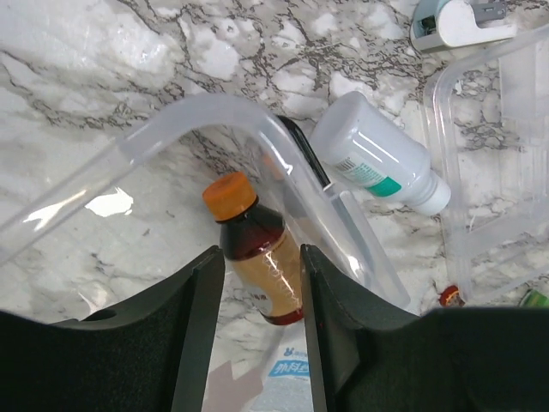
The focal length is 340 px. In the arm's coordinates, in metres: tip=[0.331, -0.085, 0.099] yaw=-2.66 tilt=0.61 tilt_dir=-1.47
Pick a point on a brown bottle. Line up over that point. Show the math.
Brown bottle: at (262, 251)
Spot straight below the gripper: (244, 219)
Error right in the picture ~ 0.008 m
Error up in the picture ~ -0.018 m
Picture right, in the arm's axes = (cos(yaw), sin(yaw)) = (cos(-2.66), sin(-2.66)) = (-0.886, -0.463)
Picture up, in the arm's axes = (-sin(yaw), cos(yaw)) = (0.463, -0.886)
Move = error right * picture right + error up * picture up = 0.008 * (-0.886, -0.463) + (-0.018) * (0.463, -0.886) = (-0.015, 0.012) m
Goal = tip + move = (0.331, -0.085) + (-0.015, 0.012) = (0.316, -0.073) m
Length of the move = sqrt((-0.015)**2 + 0.012**2) = 0.019 m
Already lined up (within 0.02 m)? 0.019 < 0.02, so yes
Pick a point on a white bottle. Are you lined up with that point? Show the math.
White bottle: at (353, 139)
Spot straight below the gripper: (244, 219)
Error right in the picture ~ 0.061 m
Error up in the picture ~ 0.043 m
Picture right, in the arm's axes = (cos(yaw), sin(yaw)) = (cos(-2.66), sin(-2.66)) = (-0.886, -0.463)
Picture up, in the arm's axes = (-sin(yaw), cos(yaw)) = (0.463, -0.886)
Move = error right * picture right + error up * picture up = 0.061 * (-0.886, -0.463) + 0.043 * (0.463, -0.886) = (-0.034, -0.066) m
Goal = tip + move = (0.331, -0.085) + (-0.034, -0.066) = (0.297, -0.151) m
Length of the move = sqrt((-0.034)**2 + (-0.066)**2) = 0.074 m
Lined up (within 0.02 m)? 0.074 >= 0.02, so no
